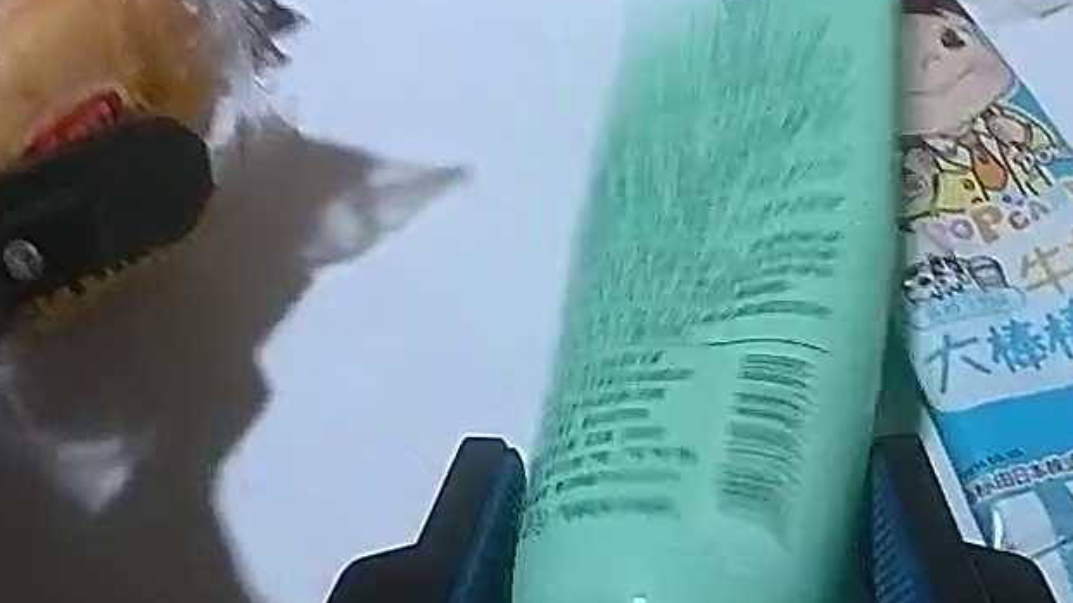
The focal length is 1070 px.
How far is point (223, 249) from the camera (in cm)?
18.2
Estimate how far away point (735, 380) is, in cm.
10.9
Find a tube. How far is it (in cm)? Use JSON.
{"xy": [731, 287], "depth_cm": 12.0}
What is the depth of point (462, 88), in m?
0.204
